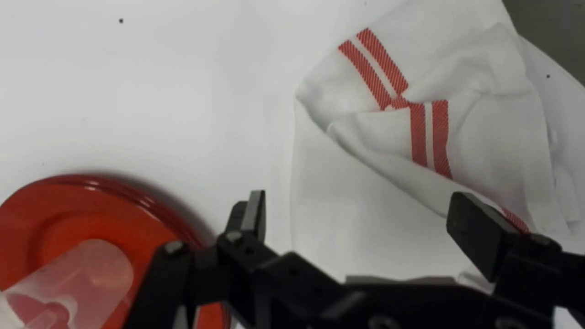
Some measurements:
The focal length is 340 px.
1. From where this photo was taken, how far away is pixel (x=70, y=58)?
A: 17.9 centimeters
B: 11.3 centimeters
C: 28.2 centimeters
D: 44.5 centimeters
C
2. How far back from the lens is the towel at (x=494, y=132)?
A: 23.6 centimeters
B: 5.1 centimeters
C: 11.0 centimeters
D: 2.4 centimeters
A
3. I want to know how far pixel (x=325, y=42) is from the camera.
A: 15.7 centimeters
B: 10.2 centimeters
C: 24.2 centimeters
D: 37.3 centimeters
C
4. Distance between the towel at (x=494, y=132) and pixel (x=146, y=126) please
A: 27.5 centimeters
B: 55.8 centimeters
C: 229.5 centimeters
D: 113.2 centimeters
A
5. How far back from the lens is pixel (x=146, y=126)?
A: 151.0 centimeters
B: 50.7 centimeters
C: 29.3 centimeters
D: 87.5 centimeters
C
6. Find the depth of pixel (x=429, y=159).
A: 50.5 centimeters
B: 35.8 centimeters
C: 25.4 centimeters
C
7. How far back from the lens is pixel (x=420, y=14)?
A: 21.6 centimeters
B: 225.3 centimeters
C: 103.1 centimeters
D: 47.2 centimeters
A
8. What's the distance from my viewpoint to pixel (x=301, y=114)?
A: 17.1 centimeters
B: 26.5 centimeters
B
